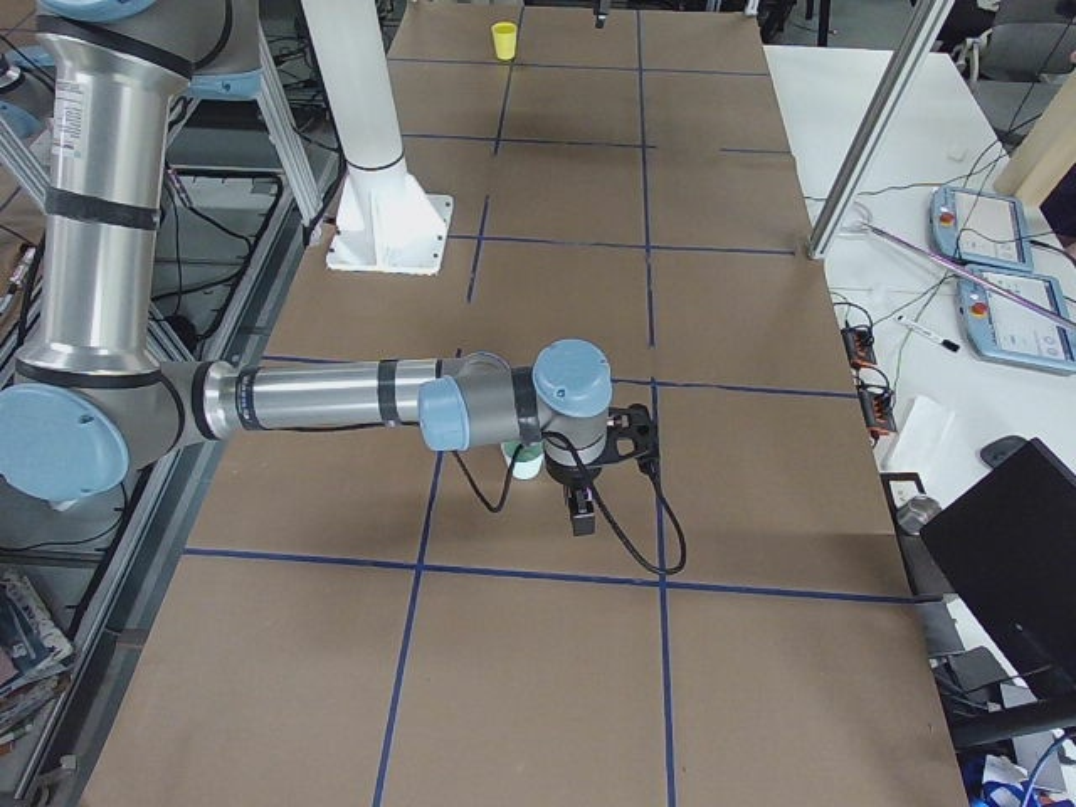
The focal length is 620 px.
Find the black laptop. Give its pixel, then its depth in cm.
(1004, 553), 84.1 cm
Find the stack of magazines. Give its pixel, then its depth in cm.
(36, 654), 151.9 cm
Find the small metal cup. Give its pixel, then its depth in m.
(915, 513), 1.088 m
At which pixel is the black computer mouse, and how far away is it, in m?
(991, 454), 1.242 m
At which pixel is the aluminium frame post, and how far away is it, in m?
(873, 143), 1.185 m
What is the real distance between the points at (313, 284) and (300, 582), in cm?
68.1
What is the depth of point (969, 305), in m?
1.472
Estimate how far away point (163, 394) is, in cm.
66.6
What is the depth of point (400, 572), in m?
1.019
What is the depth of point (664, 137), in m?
1.725
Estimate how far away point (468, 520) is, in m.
1.070
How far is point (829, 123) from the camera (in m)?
1.946
